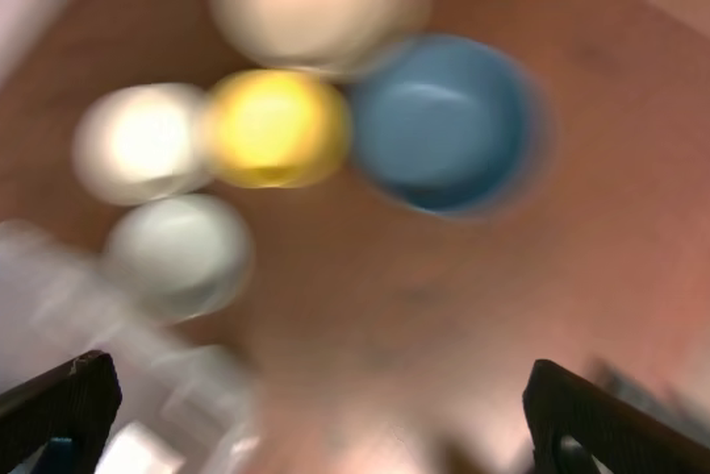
need to line the fingers up with the yellow cup at pixel (276, 116), which way, left or right?
A) right B) left
=> B
How far past the fingertips, in the pointing direction, is the yellow cup at pixel (276, 116)?
A) 39 cm B) 291 cm C) 149 cm D) 77 cm
=> A
